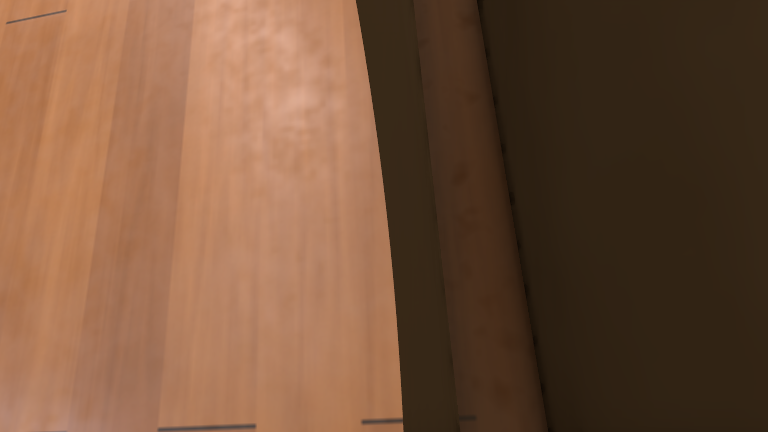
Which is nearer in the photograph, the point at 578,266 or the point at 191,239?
the point at 578,266

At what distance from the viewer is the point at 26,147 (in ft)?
2.299

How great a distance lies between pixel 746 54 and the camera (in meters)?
0.120

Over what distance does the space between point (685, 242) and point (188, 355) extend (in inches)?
22.99

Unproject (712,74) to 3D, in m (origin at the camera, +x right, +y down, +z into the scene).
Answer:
(0.112, -0.048, 0.135)

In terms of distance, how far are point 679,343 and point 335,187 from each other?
467mm

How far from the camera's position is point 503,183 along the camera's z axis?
0.543 metres

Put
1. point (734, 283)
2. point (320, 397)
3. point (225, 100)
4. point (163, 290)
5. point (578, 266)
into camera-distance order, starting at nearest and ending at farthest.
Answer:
point (734, 283) < point (578, 266) < point (320, 397) < point (163, 290) < point (225, 100)

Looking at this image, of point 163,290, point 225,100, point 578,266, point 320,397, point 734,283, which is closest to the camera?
point 734,283

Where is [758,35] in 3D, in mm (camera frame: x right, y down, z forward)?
(109, -53, 115)

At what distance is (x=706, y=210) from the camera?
0.145 meters

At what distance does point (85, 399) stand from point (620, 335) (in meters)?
0.674

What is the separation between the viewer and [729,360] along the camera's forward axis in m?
0.142

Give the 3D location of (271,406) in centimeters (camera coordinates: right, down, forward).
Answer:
(-14.6, 24.8, 51.2)

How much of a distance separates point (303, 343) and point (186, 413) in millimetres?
183

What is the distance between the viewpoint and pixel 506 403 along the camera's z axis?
0.470m

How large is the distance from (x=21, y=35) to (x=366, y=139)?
2.487 feet

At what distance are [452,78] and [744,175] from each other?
51.3 centimetres

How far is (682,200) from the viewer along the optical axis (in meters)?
0.159

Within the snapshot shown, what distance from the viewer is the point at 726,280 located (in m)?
0.139

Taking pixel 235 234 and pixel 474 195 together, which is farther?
pixel 235 234

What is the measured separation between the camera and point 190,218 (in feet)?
1.993
